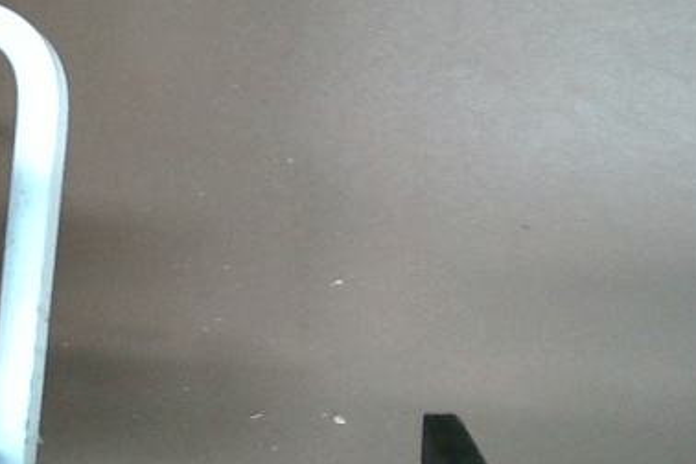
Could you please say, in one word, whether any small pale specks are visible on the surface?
Yes
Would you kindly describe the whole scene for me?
The view shows a plain, brownish-grey surface with a few small pale flecks scattered over it. A white, curved object runs along the left edge, and a dark, tapered shape pokes in at the bottom. The upper right of the surface looks brighter than the rest.
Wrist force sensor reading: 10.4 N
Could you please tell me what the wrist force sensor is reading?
The wrist force sensor is reading 10.4 N.
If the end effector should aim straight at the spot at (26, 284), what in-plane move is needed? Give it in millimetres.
left: 32, up: 46
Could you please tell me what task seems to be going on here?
No particular task is clear, as the camera is simply looking at a mostly bare brownish surface.
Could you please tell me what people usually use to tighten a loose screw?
A screwdriver
